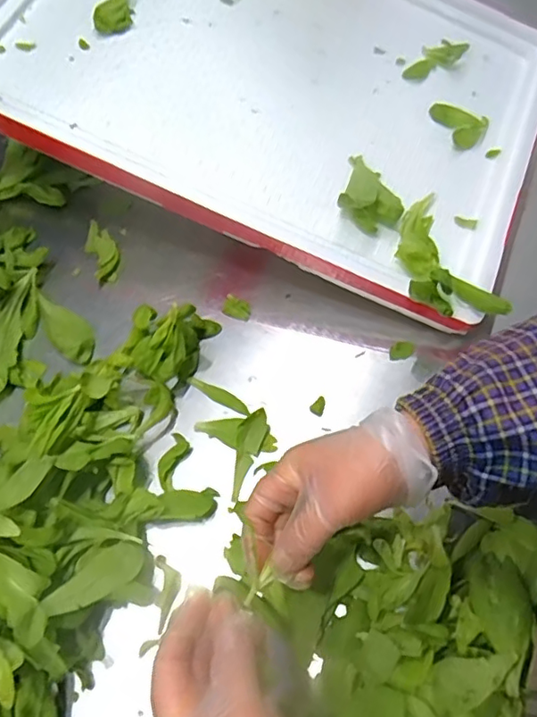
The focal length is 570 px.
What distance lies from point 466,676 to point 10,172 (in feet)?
2.141

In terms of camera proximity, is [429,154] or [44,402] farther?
[429,154]

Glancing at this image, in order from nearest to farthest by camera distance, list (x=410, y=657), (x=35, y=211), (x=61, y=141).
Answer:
1. (x=410, y=657)
2. (x=61, y=141)
3. (x=35, y=211)

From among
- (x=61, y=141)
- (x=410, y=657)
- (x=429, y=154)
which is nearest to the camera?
(x=410, y=657)

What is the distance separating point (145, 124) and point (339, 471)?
0.383m

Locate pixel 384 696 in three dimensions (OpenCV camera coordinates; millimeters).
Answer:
(82, 236, 394)

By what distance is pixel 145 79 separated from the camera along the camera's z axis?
1.846 feet

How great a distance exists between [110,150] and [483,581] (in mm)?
467

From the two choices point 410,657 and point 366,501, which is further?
point 410,657

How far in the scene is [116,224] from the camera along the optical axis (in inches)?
25.45

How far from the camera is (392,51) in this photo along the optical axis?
2.010ft

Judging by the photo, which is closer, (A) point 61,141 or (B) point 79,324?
(A) point 61,141

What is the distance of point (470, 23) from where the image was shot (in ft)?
2.073

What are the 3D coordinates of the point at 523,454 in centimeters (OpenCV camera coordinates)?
(14.3, 5.4, 31.4)

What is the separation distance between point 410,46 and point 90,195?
39.1 centimetres

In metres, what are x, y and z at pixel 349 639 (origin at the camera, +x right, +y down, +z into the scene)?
(0.061, 0.210, 0.425)

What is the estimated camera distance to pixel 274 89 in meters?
0.570

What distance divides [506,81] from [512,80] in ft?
0.035

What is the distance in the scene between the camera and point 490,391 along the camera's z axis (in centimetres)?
31.8

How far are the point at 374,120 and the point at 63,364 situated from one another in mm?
397

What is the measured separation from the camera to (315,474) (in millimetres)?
333

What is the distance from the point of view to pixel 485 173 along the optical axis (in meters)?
0.586

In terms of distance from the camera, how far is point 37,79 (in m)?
0.545
